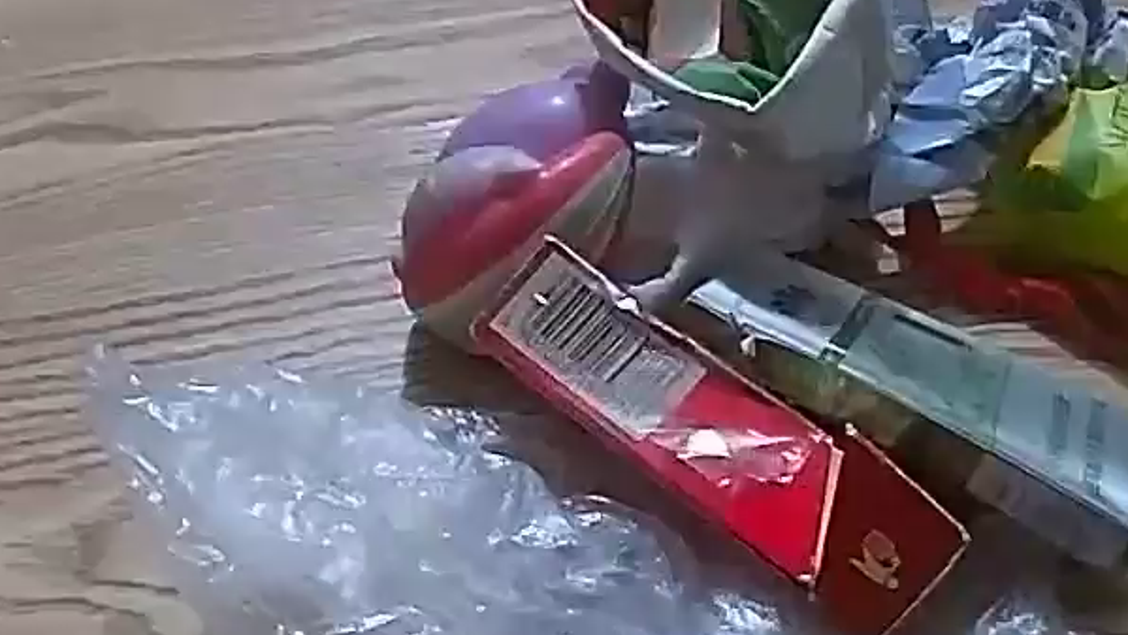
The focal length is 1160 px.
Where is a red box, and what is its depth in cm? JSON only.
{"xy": [814, 498], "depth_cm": 17.4}
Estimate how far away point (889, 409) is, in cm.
20.6
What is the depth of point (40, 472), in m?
0.245
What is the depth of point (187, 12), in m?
0.380
